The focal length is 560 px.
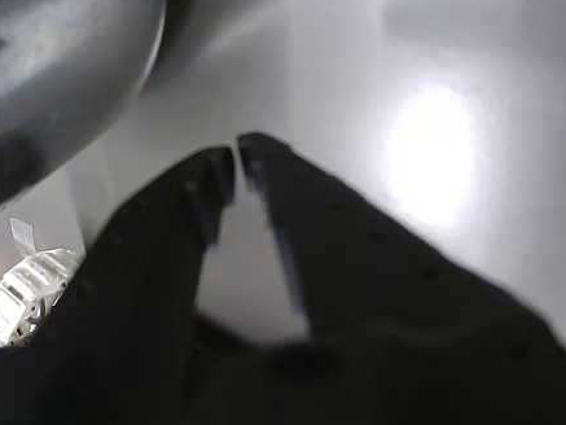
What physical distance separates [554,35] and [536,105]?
0.02 m

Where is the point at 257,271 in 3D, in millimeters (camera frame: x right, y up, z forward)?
(-12, -27, 256)

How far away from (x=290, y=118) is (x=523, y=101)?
83mm

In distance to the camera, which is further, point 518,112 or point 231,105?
point 231,105

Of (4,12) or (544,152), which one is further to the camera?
(544,152)

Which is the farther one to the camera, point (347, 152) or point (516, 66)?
point (347, 152)

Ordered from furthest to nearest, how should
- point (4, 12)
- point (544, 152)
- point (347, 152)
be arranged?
point (347, 152), point (544, 152), point (4, 12)

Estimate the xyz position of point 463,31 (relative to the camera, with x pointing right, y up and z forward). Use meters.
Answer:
(0.049, 0.049, 0.140)

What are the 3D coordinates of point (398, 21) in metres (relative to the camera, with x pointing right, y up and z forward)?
(0.033, 0.054, 0.148)

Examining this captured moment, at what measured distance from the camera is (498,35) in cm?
13.4

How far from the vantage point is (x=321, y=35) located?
166 millimetres

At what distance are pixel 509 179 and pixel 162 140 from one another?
0.485 feet

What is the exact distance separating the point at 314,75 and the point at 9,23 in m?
0.10

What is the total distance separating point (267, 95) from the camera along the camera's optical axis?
19.2 centimetres

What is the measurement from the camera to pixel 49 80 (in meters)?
0.14

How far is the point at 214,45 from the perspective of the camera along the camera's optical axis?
19.1 cm

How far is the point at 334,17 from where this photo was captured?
0.16 metres

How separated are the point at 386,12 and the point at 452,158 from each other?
0.162 feet

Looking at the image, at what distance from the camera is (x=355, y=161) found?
0.19 metres

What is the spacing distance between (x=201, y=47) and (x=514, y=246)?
129 mm

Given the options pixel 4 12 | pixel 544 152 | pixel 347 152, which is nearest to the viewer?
pixel 4 12

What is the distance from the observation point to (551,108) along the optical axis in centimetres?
13.7

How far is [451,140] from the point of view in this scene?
0.534ft
